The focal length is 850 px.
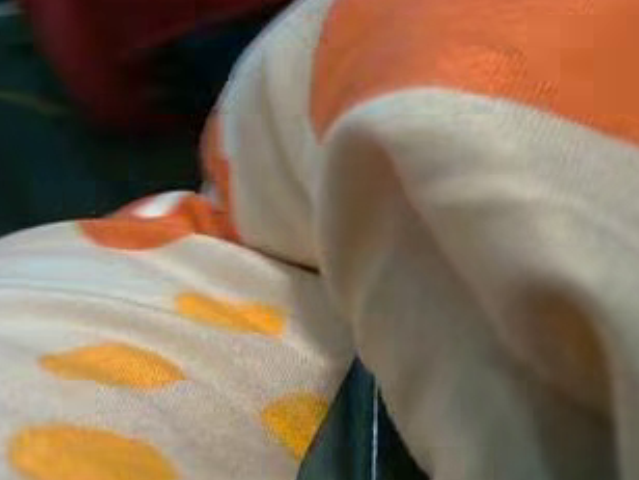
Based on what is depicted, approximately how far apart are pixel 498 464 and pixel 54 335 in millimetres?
59

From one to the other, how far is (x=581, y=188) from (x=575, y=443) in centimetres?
1.9

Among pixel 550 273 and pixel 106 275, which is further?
pixel 106 275

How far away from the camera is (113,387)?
94 millimetres

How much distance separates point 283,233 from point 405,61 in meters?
0.061

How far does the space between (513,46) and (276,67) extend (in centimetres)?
6.1

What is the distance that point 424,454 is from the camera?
68 millimetres

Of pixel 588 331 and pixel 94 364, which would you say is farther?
pixel 94 364

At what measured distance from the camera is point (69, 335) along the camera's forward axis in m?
0.102

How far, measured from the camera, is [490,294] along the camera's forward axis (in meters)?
0.062

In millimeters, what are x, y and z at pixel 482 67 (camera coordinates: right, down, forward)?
(13, -14, 68)

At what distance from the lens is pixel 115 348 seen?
10.1 centimetres

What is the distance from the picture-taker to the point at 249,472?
0.089m

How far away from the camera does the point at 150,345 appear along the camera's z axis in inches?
4.05

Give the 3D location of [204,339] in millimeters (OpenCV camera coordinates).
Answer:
(-14, 12, 107)

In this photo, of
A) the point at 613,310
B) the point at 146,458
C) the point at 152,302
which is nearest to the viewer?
the point at 613,310

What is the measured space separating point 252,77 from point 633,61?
76mm

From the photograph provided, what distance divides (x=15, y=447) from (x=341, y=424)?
3.0cm

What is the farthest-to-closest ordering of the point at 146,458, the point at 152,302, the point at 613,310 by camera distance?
the point at 152,302, the point at 146,458, the point at 613,310

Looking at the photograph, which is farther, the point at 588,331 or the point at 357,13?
the point at 357,13

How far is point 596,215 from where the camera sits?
0.060 metres

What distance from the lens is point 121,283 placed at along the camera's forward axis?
119mm

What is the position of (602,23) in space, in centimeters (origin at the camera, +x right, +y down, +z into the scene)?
(2.4, -1.9, 7.0)
